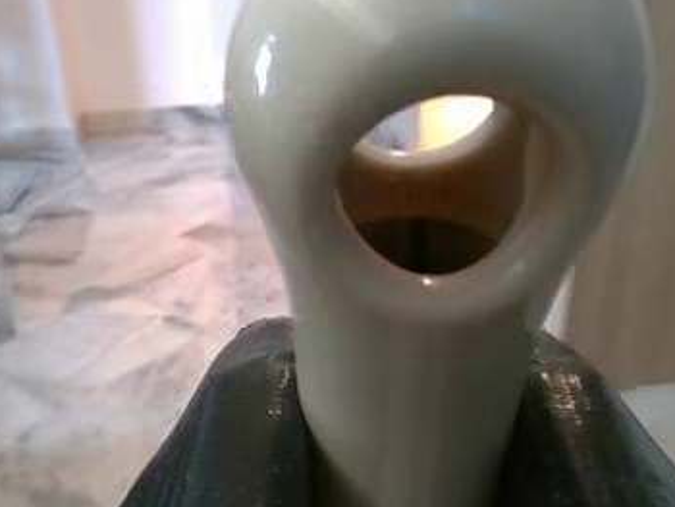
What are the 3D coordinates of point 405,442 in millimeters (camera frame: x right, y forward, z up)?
(6, 67, -16)

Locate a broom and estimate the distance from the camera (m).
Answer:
(434, 222), 0.071 m

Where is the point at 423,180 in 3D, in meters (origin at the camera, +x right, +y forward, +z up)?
(0.008, 0.070, 0.006)

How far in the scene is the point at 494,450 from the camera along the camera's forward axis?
7.0 cm

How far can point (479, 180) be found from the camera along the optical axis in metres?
0.068

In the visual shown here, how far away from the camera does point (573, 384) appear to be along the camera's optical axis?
0.076m

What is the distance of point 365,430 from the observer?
6.7 centimetres

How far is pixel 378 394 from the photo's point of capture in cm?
6.4

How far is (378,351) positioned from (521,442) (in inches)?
0.81

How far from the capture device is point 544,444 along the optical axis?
70 mm

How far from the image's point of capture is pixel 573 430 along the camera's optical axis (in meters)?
0.070

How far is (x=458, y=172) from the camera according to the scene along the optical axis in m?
0.069
